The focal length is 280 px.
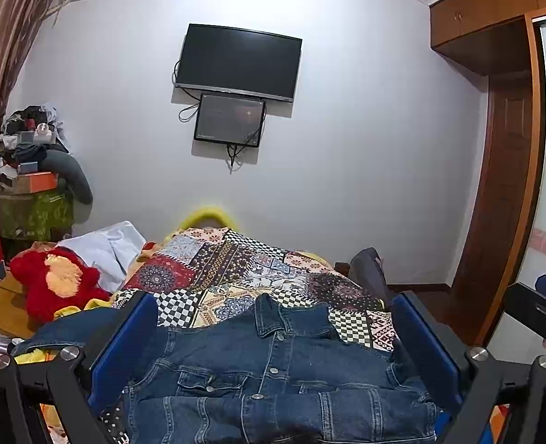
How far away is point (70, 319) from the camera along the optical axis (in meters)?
0.454

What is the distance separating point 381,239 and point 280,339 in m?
1.683

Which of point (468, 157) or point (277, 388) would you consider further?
point (468, 157)

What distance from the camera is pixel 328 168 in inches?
72.53

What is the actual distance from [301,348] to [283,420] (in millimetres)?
304

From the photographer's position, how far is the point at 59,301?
54.3cm

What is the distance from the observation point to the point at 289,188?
6.048ft

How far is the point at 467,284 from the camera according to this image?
6.433ft

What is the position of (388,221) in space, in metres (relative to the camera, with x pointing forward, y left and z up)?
(2.012, -0.872, -0.002)

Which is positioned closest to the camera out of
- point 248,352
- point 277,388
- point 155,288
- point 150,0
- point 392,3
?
point 277,388

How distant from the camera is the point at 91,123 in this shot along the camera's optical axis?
60.03 inches

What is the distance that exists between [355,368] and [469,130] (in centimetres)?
236.2

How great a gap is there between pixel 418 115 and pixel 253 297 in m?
1.900

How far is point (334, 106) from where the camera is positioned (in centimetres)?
173.7

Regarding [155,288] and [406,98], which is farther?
[406,98]

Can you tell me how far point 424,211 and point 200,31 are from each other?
6.918 ft

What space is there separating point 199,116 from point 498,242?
2340 mm

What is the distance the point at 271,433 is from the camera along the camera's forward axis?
0.261 metres

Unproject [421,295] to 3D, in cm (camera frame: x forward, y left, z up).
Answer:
(215.1, -129.4, -64.5)

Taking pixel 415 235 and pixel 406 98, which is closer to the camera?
pixel 406 98

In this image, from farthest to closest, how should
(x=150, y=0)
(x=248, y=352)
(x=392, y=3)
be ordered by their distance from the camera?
1. (x=392, y=3)
2. (x=150, y=0)
3. (x=248, y=352)

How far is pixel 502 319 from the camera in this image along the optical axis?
1.046 m

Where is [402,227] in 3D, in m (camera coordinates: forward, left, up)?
(2.045, -1.017, -0.050)
